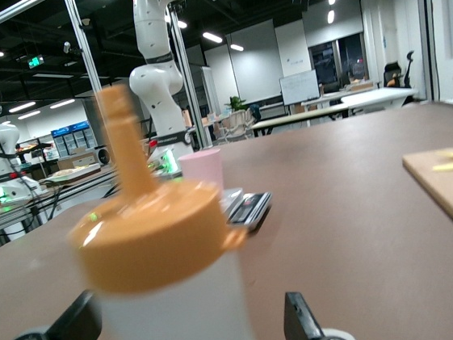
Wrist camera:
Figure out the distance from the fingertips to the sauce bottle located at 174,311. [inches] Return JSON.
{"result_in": 1.5}
